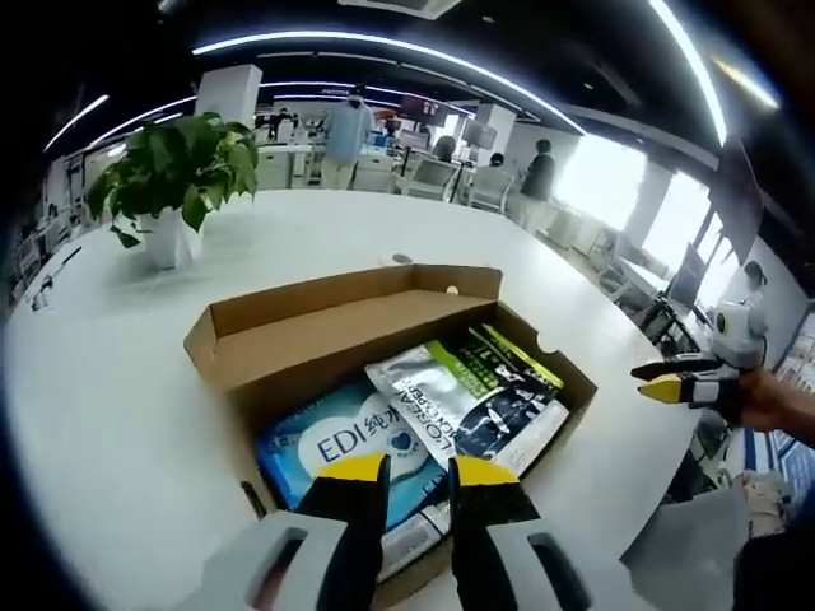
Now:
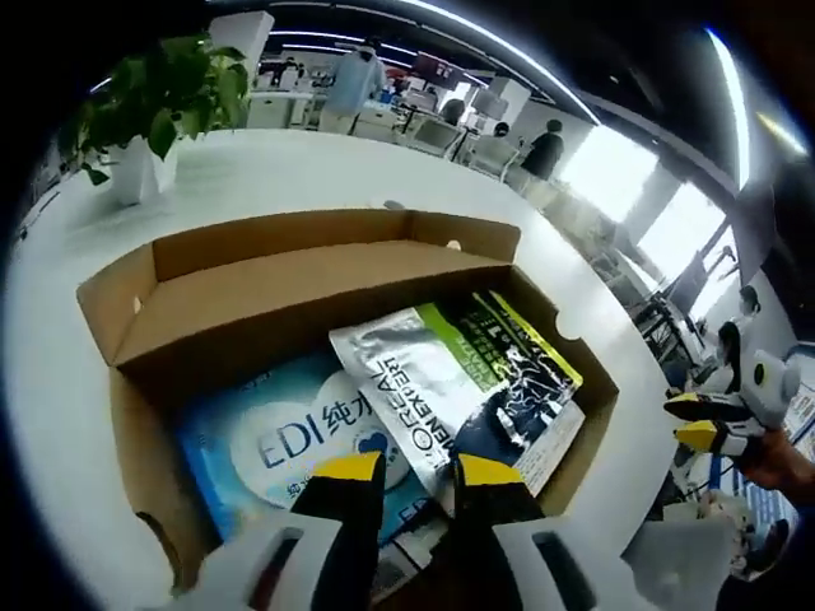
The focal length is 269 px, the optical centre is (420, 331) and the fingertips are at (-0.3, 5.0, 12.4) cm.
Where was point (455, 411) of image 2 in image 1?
[456, 413]
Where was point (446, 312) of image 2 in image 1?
[447, 345]
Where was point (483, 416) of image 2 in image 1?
[477, 415]
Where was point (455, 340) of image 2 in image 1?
[454, 365]
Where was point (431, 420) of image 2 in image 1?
[439, 419]
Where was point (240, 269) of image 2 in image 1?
[287, 325]
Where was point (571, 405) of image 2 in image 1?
[554, 403]
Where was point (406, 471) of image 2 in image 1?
[426, 457]
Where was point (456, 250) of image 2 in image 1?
[454, 294]
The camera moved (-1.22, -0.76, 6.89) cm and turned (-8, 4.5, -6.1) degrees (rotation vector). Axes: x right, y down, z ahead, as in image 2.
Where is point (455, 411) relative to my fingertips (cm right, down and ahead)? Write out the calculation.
Same point in image 1: (456, 413)
Lens distortion: small
Without the rotation = (456, 413) rotated by (8, -4.5, 6.1) degrees = (427, 375)
Shift in y = 375 - 411 = -36 px
Pixels from centre = 375 - 331 = 44 px
Depth = (focal length * move down - pixels from centre * move ahead) / shift = (269 * (-0.76) - 44 * 6.89) / (-36) = (-204.44 - 303.16) / (-36) = -507.6 / (-36) = 14.1 cm
Right of the camera ~ 1.9 cm
Down from the camera ~ 4.4 cm
Offset = (right, down, depth) - fingertips = (1.9, 4.4, 14.1) - (-0.3, 5.0, 12.4) = (2.2, -0.6, 1.7) cm
Between the fingers? no
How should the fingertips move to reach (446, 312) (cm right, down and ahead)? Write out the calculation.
Same point in image 1: (447, 345)
Lens distortion: small
Without the rotation = (447, 345) rotated by (8, -4.5, 6.1) degrees = (426, 309)
Shift in x = 426 - 446 = -20 px
Pixels from centre = 426 - 420 = 6 px
Depth = (focal length * move right - pixels from centre * move ahead) / shift = (269 * (-1.22) - 6 * 6.89) / (-20) = (-328.18 - 41.34) / (-20) = -369.52 / (-20) = 18.5 cm
Right of the camera = (x - centre x) * depth / focal length = (446 - 420) * 18.5 / 269 = 1.8 cm
Down from the camera = (y - centre y) * depth / focal length = (312 - 331) * 18.5 / 269 = -1.3 cm
Offset = (right, down, depth) - fingertips = (1.8, -1.3, 18.5) - (-0.3, 5.0, 12.4) = (2.1, -6.3, 6.1) cm
Between the fingers? no
